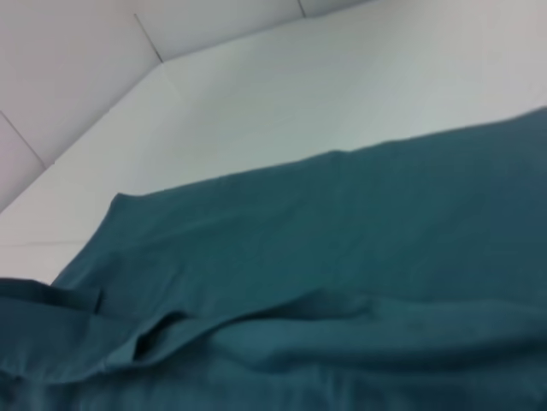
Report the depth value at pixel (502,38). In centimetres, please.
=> 59.9 centimetres
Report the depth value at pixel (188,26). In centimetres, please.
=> 109.6 centimetres
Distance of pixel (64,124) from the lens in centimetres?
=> 101.4 centimetres
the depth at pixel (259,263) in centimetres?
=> 45.5 centimetres
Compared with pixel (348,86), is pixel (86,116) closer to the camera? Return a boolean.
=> False
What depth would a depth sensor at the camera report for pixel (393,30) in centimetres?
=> 76.2 centimetres
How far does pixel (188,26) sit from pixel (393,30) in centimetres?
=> 50.3 centimetres
